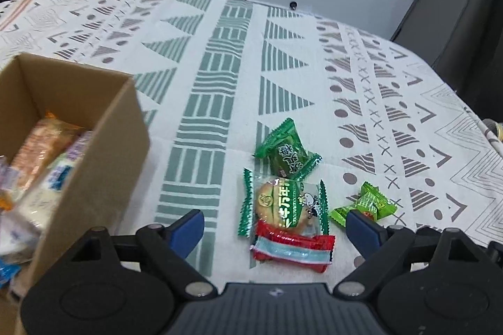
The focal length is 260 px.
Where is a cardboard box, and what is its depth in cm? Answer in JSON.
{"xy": [91, 98], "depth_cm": 16.8}
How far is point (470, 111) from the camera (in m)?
0.41
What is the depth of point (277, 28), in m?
0.42
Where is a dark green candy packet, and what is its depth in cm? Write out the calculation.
Position in the image: (291, 161)
Edges: (269, 134), (310, 171)
Apparent span = √((310 - 269)² + (171 - 134)²) = 55 px
Actual span ≈ 5.5 cm
Distance = focal length · actual span / apparent span = 260 · 5.5 / 55 = 26.0 cm
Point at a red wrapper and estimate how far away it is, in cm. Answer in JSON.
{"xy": [276, 244], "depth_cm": 19.2}
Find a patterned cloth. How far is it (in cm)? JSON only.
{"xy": [219, 69], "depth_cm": 32.6}
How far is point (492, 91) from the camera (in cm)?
44.7
